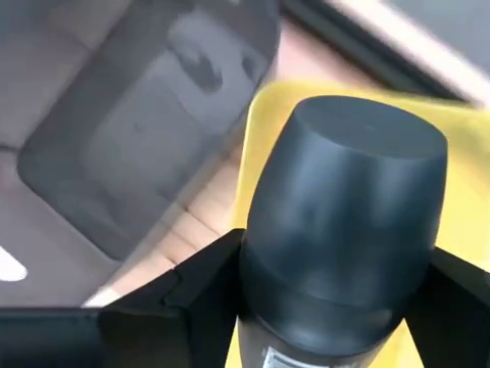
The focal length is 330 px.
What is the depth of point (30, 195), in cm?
24.1
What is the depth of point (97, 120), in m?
0.234
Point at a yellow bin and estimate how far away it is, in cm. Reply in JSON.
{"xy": [482, 144], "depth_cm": 16.1}
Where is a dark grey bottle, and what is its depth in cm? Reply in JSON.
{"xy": [343, 221], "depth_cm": 6.8}
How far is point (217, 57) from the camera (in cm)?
22.6
